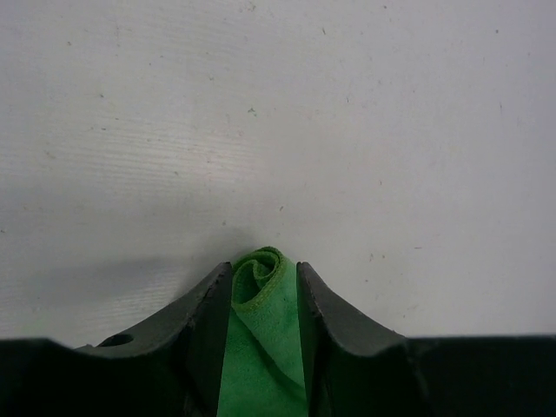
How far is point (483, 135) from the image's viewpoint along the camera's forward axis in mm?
373

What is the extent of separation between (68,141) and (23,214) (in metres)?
0.04

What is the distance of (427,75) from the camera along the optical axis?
0.32m

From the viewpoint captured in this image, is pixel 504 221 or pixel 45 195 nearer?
pixel 45 195

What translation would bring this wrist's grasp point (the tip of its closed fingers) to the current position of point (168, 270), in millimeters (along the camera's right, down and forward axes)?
(-62, 12, 57)

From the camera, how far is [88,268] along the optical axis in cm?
18.3

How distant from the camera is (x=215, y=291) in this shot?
10.9 cm

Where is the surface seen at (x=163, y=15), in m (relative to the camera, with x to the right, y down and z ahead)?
(-0.070, -0.114, 0.194)

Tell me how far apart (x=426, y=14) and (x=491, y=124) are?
149mm

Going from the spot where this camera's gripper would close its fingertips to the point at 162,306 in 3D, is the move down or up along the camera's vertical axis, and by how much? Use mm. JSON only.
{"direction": "down", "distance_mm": 33}

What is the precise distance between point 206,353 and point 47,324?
0.13 metres

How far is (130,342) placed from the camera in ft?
0.23

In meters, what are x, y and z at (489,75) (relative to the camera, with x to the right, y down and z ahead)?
(0.228, -0.151, 0.371)

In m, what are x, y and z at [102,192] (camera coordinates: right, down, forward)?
(-0.099, -0.010, 0.184)

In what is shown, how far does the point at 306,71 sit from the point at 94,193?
0.540 ft

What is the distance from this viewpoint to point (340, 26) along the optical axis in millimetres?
261

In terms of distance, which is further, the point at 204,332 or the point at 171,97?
the point at 171,97

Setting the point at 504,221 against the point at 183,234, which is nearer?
the point at 183,234

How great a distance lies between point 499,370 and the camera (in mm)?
32

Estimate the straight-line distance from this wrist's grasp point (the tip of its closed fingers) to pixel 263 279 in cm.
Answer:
6.1

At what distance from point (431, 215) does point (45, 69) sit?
0.32m

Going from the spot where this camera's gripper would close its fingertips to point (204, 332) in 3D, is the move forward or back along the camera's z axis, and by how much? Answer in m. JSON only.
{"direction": "back", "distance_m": 0.060}

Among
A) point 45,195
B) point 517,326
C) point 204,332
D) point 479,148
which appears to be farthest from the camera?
point 517,326

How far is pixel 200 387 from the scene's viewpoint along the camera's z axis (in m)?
0.08

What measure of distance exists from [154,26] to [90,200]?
0.10m

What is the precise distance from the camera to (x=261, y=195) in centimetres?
23.5

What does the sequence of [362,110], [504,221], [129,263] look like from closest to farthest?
1. [129,263]
2. [362,110]
3. [504,221]
